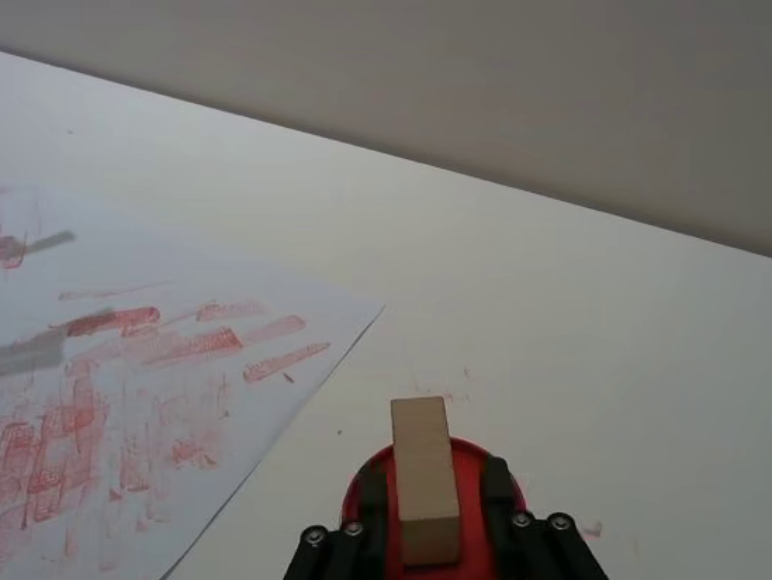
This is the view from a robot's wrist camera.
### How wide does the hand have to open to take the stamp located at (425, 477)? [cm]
1.6 cm.

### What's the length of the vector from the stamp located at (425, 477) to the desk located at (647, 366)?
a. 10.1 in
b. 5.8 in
b. 5.8 in

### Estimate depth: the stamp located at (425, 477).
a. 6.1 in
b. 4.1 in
a. 6.1 in

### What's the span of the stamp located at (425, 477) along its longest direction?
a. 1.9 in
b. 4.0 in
a. 1.9 in

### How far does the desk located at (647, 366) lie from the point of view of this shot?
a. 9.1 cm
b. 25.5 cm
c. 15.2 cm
b. 25.5 cm

